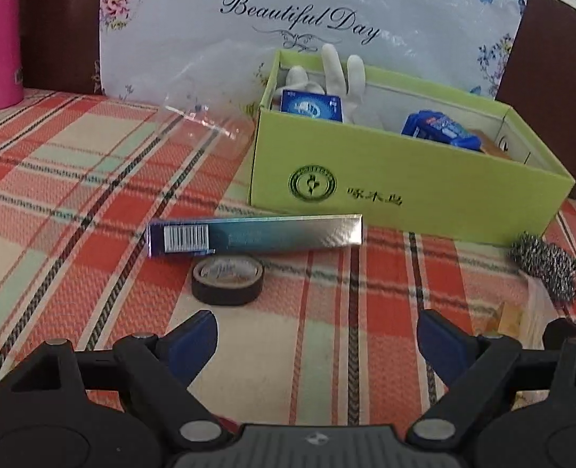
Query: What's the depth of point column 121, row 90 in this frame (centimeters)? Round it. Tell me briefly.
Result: From the lens, point column 121, row 90 is about 45cm away.
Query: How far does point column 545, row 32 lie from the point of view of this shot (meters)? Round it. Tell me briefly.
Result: Measured from the camera, point column 545, row 32 is 0.34m away.
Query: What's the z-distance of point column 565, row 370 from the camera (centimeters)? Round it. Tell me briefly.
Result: The z-distance from the camera to point column 565, row 370 is 7cm.
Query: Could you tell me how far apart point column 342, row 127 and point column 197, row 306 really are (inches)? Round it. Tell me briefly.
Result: A straight line from point column 342, row 127 to point column 197, row 306 would be 6in long.
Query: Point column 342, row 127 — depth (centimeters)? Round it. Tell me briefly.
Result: The estimated depth of point column 342, row 127 from the camera is 26cm.
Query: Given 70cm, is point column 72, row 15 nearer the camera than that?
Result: yes
